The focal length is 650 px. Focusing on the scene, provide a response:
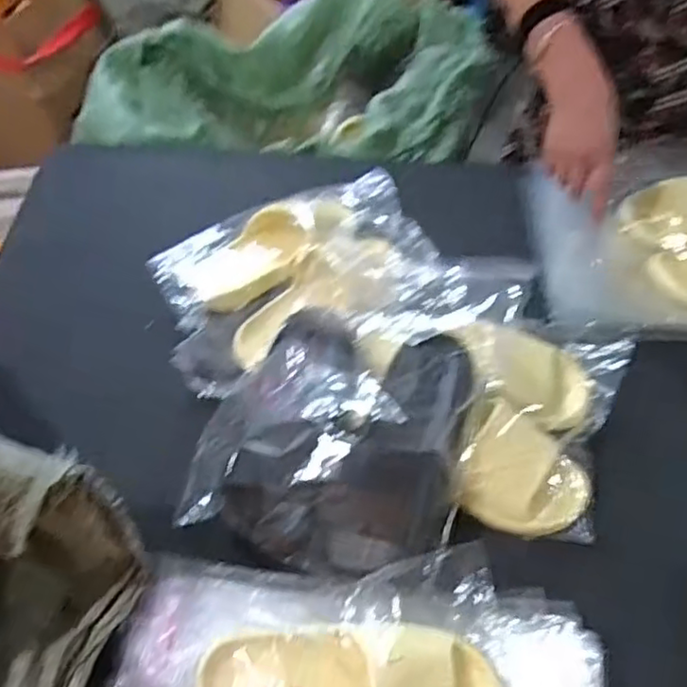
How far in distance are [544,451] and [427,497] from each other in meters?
0.14

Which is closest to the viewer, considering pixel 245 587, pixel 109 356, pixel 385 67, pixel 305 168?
pixel 245 587

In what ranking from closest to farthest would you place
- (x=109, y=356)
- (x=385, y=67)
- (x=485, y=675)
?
1. (x=485, y=675)
2. (x=109, y=356)
3. (x=385, y=67)

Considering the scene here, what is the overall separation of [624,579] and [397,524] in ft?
0.93

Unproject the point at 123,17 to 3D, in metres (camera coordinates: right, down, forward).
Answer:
(-0.677, -0.977, 2.160)

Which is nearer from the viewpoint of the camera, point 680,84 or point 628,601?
point 628,601

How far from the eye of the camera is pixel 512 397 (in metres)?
0.65

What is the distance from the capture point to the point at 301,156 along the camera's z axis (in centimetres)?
115.0

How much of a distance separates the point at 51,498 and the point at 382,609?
0.905 ft

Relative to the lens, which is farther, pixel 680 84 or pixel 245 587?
pixel 680 84

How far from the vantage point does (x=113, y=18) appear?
2.11 metres

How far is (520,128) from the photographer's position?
3.454 ft

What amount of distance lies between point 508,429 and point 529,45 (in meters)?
0.48

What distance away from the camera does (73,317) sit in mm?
786

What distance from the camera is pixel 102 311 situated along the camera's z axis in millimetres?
821

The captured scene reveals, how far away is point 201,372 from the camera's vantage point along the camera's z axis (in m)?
0.73

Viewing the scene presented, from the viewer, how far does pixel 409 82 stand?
4.126 ft

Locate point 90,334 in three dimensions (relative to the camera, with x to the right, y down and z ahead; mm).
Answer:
(-310, -5, 798)

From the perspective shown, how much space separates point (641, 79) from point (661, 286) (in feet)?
0.88

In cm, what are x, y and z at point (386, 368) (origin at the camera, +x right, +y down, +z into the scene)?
(4.5, 3.0, 67.6)

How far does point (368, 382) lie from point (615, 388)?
28.6 centimetres

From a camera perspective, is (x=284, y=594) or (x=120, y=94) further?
(x=120, y=94)

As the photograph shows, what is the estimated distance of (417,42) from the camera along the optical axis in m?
1.40
